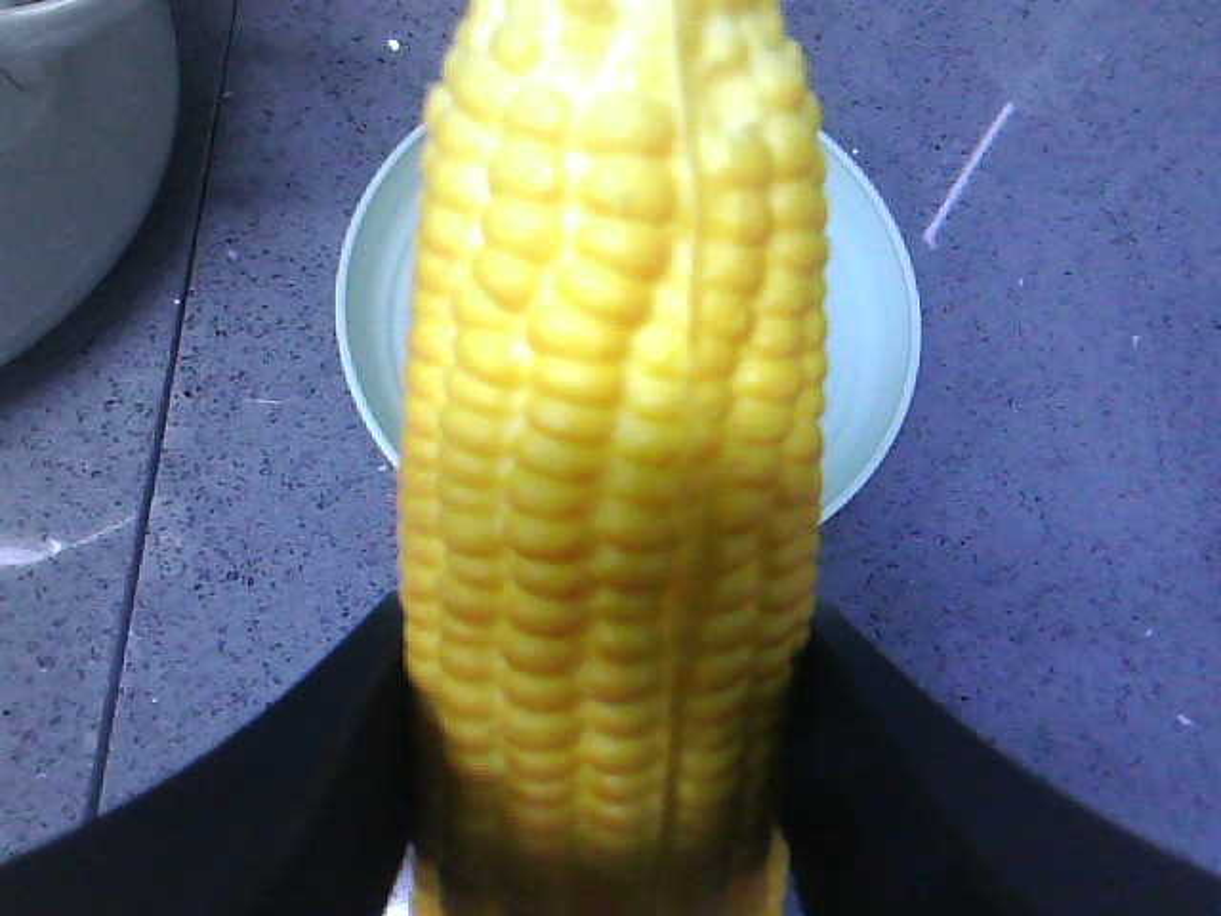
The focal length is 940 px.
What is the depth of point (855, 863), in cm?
9.0
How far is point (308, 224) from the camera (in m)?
0.345
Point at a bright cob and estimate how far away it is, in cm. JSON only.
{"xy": [613, 447], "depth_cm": 8.3}
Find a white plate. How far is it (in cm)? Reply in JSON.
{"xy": [870, 281], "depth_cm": 34.0}
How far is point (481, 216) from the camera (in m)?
0.083
